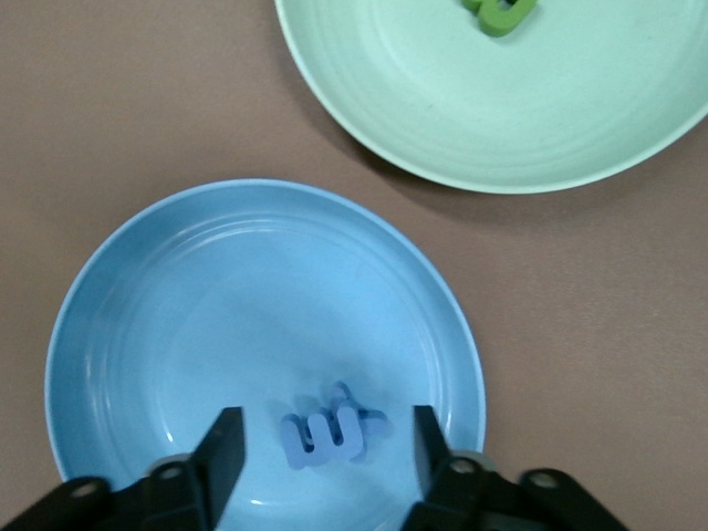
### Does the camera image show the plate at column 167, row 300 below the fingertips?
no

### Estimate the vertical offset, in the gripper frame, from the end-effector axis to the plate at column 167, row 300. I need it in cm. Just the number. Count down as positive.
-3.7

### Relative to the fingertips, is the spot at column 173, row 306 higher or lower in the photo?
higher

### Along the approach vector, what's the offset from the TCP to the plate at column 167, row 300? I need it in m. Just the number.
0.054

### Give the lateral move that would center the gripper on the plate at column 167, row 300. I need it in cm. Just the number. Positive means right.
-8.3

